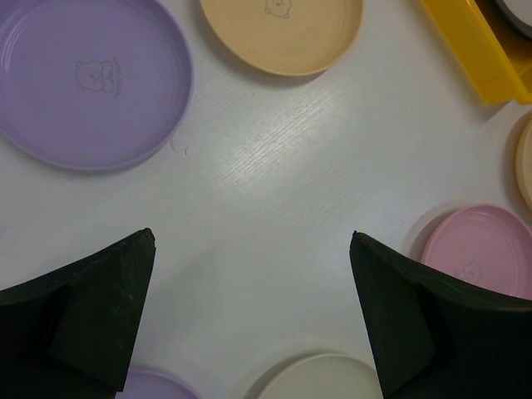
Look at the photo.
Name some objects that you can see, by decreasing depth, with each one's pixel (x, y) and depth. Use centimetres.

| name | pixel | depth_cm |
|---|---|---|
| pink plate | [485, 246] | 45.5 |
| yellow plastic bin | [495, 57] | 40.3 |
| white plate | [323, 376] | 39.0 |
| orange plate | [282, 37] | 38.3 |
| purple plate | [86, 85] | 33.0 |

